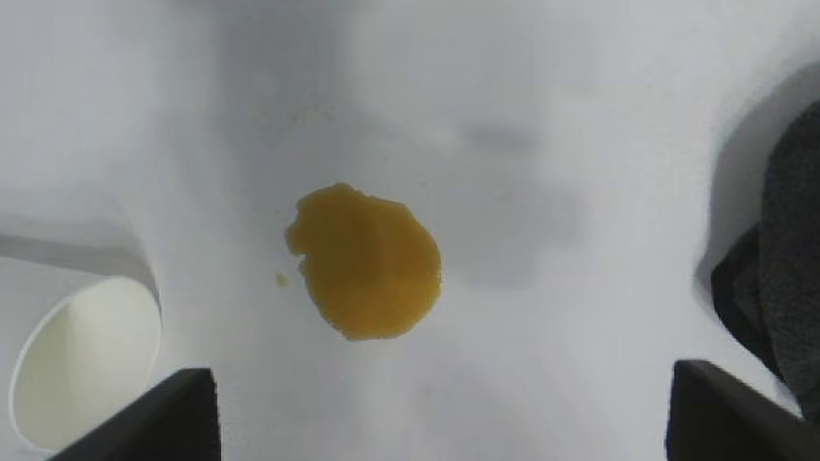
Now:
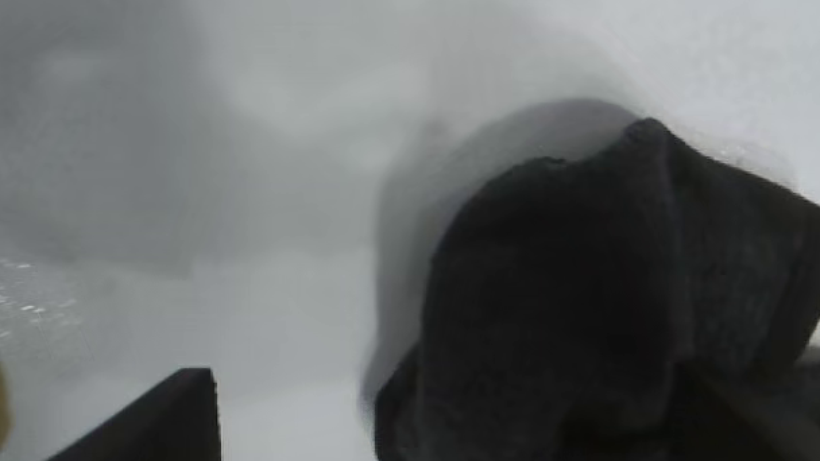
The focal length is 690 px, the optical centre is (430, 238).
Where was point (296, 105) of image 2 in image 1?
[647, 62]
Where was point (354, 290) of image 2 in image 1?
[687, 198]
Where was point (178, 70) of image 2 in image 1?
[562, 43]
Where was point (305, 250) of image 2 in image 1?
[649, 168]
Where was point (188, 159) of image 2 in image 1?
[565, 105]
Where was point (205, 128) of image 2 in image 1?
[579, 82]
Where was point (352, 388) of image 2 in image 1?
[684, 274]
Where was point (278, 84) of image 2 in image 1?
[634, 47]
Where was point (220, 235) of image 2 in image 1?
[585, 158]
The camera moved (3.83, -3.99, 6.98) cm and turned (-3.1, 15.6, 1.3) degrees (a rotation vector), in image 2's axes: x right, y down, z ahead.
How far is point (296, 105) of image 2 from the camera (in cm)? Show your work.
In image 1: (647, 62)
Lens distortion: small
With the camera's turn undone = (647, 62) rotated by (3.1, -15.6, -1.3) degrees = (450, 28)
Disparity in x = 450 - 296 = 154 px
Pixels from centre = 450 - 430 = 20 px
Depth = (focal length * move right - pixels from centre * move ahead) / disparity = (690 * 3.83 - 20 * 6.98) / 154 = (2642.7 - 139.6) / 154 = 2503.1 / 154 = 16.3 cm
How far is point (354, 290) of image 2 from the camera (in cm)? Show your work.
In image 1: (687, 198)
Lens distortion: small
With the camera's turn undone = (687, 198) rotated by (3.1, -15.6, -1.3) degrees = (488, 160)
Disparity in x = 488 - 354 = 134 px
Pixels from centre = 488 - 430 = 58 px
Depth = (focal length * move right - pixels from centre * move ahead) / disparity = (690 * 3.83 - 58 * 6.98) / 134 = (2642.7 - 404.84) / 134 = 2237.86 / 134 = 16.7 cm
